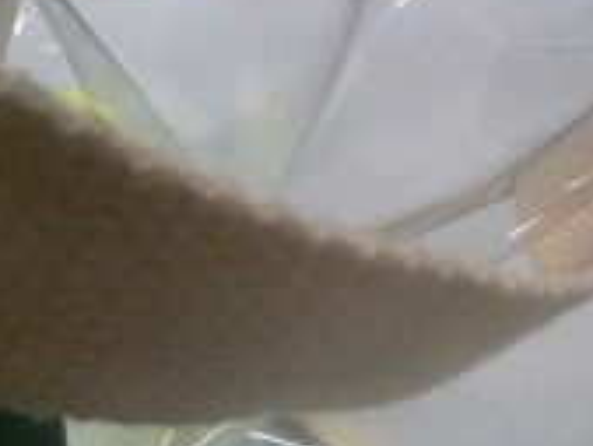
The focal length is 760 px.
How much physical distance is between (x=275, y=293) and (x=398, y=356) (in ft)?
0.035

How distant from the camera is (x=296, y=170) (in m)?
0.303

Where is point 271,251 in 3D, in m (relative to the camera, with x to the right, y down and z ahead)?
(-0.001, 0.001, 0.038)

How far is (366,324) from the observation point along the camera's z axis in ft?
0.139

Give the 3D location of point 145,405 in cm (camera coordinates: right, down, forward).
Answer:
(-0.9, 1.0, 4.3)

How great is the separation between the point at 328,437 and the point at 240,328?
5.69 inches

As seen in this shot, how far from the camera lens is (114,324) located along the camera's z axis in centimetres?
3.9

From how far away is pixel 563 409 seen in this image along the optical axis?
20.6 centimetres

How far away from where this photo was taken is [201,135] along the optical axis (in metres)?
0.322

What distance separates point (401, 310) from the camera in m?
0.042

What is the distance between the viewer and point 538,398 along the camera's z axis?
20.8 centimetres

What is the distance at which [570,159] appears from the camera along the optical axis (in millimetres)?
131

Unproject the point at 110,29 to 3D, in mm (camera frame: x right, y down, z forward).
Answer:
(-96, -100, 410)

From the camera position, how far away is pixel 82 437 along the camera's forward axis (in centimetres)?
17.6

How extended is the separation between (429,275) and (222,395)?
14mm

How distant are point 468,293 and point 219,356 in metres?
0.015
